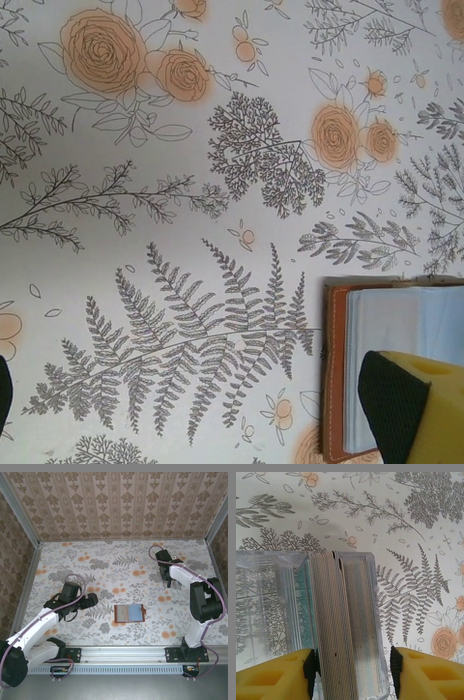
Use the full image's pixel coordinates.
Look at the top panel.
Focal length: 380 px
The fingertips would draw even with the card holder at (337,378) after a forward move of 9.0 centimetres.
Relative to the jaws, the side-to-side position of the card holder at (337,378) is 9.0 centimetres right.
